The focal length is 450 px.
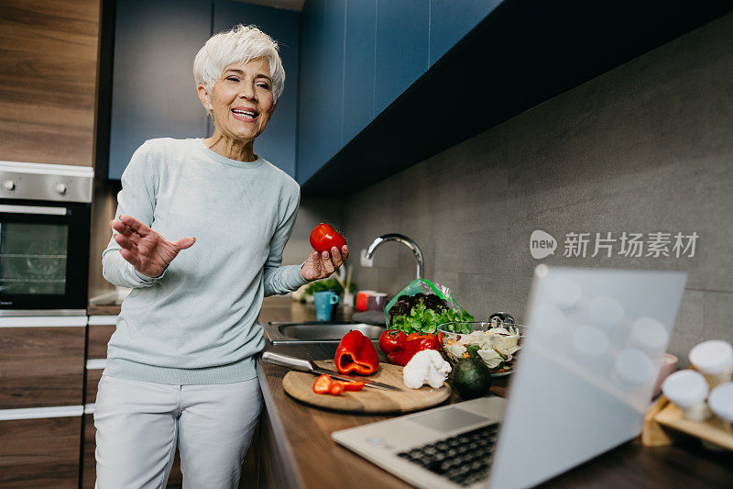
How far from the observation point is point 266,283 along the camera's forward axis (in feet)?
4.51

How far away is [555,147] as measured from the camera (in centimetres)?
108

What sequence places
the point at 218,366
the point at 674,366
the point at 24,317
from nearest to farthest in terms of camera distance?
the point at 674,366
the point at 218,366
the point at 24,317

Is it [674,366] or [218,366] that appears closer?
[674,366]

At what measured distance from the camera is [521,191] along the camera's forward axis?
121 cm

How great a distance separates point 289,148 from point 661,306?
2.41 metres

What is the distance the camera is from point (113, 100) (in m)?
2.46

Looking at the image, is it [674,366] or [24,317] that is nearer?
[674,366]

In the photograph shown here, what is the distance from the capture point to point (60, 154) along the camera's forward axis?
2078mm

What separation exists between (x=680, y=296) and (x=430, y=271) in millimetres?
1192

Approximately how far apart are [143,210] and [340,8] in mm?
1097

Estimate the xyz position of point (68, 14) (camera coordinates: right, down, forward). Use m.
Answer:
(-1.39, -1.07, 2.11)

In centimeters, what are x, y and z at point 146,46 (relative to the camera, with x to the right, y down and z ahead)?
(-121, -109, 250)

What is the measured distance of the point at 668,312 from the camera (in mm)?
573

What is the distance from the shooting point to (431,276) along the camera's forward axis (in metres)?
1.75

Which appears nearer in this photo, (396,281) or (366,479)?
(366,479)

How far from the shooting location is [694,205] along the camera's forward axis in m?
0.75

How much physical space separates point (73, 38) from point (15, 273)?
111 cm

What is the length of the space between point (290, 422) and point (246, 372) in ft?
1.77

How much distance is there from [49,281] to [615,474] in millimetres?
2307

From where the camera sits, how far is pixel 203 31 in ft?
8.49

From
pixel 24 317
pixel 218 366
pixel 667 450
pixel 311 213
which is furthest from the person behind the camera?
pixel 311 213

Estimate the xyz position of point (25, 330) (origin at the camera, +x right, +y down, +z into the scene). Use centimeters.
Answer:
(-148, 37, 197)
